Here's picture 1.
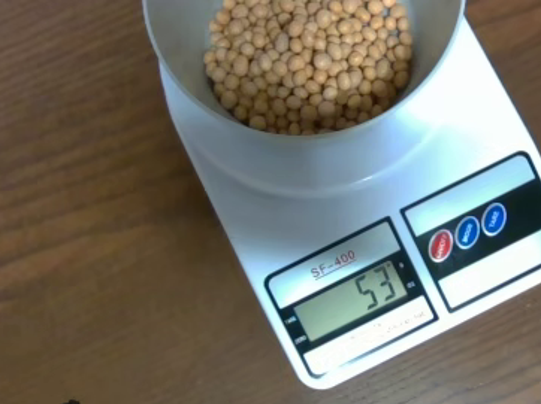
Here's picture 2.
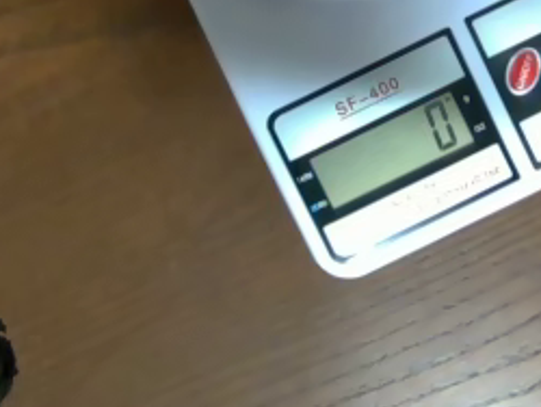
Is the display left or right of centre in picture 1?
right
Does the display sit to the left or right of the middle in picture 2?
right
